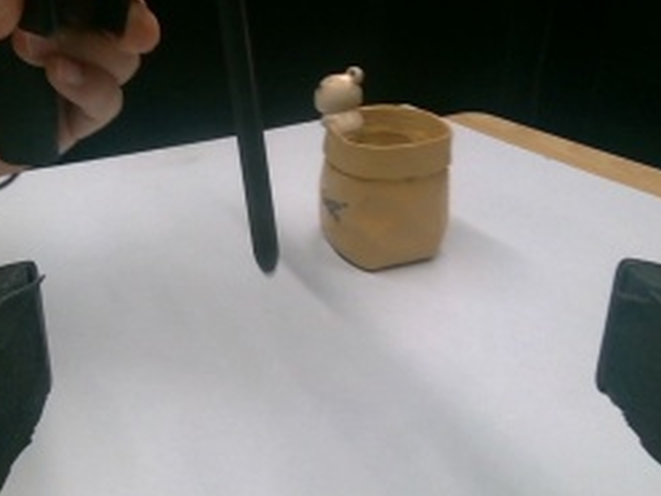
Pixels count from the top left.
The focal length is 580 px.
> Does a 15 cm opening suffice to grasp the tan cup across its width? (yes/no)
yes
